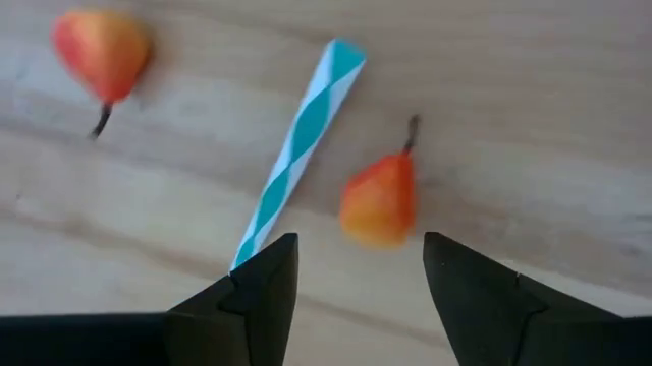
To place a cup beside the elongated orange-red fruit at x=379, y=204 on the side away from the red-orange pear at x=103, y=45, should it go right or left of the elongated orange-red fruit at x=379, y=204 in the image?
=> right
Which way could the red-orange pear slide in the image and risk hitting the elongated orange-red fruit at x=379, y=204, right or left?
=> right
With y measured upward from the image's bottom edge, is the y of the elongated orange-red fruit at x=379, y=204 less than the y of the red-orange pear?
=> yes
